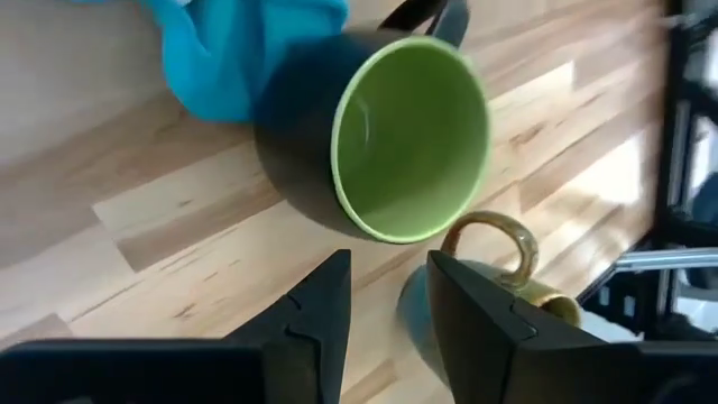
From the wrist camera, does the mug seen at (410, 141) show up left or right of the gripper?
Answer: Right
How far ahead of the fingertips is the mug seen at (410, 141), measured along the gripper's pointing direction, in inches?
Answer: 4.9 in
